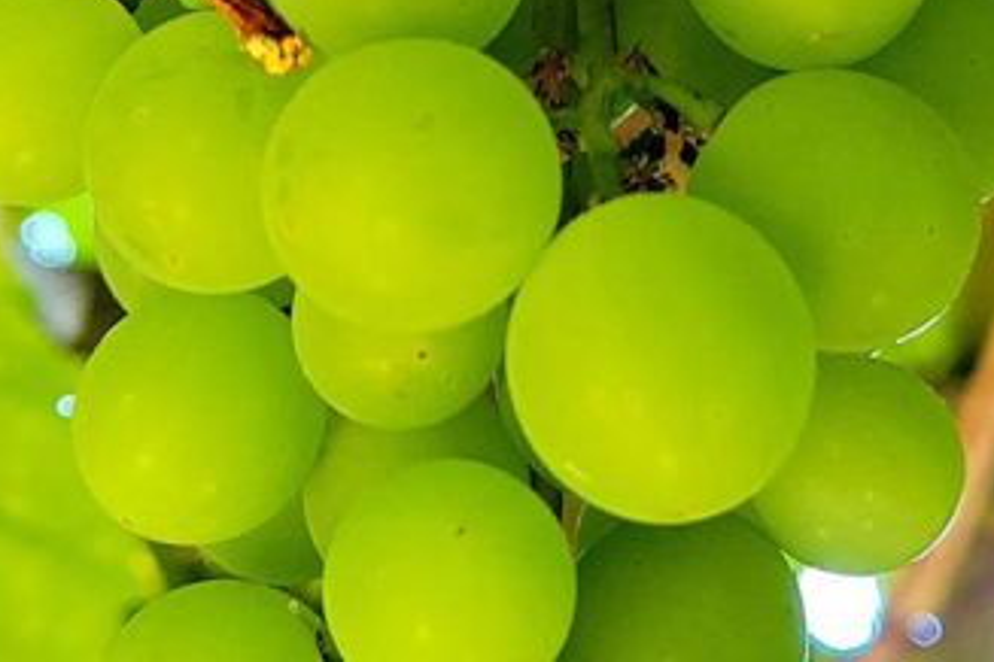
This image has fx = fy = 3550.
In terms of depth, which comes first from the camera: the green grape at pixel column 661, row 359 or point column 13, row 86? Reply in plain English.
The green grape at pixel column 661, row 359.

Based on this photo, what's the distance between point column 220, row 290 and the green grape at pixel column 661, row 359? Reply in plain English.
About 34 millimeters apart.

From where this photo was taken, how far away is point column 205, row 168? Reply in plain English.
About 220 millimeters.

How far do you reckon point column 205, row 168 is from point column 13, row 86? Reply in plain English.
That's roughly 26 millimeters.

Is point column 220, row 290 less than 100 millimeters out from the lens?
No.

From the camera, how far is point column 165, row 177? Reply in plain English.
220 millimeters or so.

